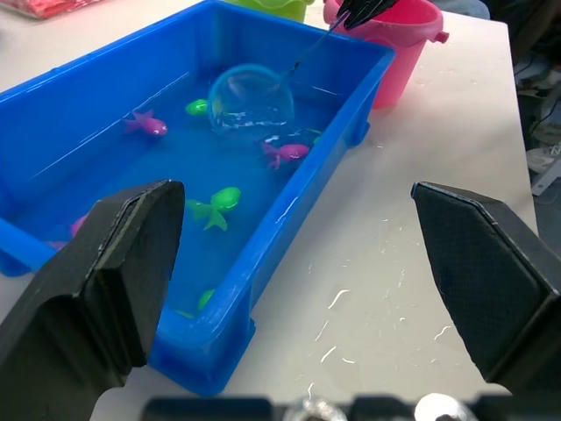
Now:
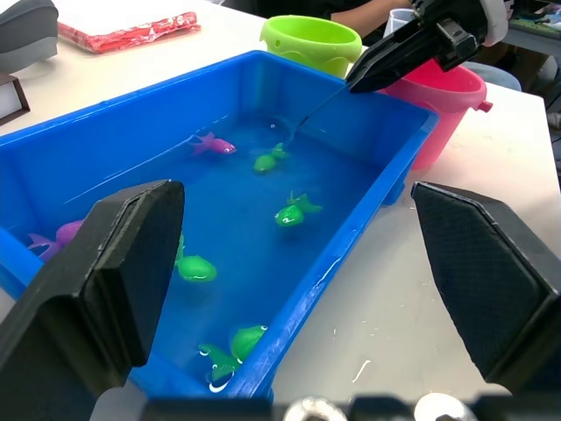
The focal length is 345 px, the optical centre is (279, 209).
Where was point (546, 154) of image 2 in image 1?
[508, 84]
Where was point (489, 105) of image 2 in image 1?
[445, 35]
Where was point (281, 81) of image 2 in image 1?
[238, 30]
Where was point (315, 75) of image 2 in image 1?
[270, 21]
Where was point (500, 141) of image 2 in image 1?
[463, 74]
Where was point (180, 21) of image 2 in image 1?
out of view
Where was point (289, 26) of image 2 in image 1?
out of view
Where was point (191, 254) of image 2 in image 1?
hidden
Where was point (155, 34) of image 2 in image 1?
out of view
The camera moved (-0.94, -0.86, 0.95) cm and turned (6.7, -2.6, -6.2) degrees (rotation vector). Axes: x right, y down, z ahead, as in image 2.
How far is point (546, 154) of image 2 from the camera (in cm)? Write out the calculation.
Same point in image 1: (508, 84)
Lens distortion: too large to triangulate
Estimated depth ≈ 43.0 cm
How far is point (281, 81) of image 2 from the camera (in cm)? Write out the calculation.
Same point in image 1: (238, 30)
Lens distortion: small
With the camera's turn undone = (238, 30) rotated by (-6.7, 2.6, 6.2) degrees = (272, 77)
Disparity in x = 272 - 281 = -9 px, too small to triangulate
Estimated depth ≈ 32.8 cm
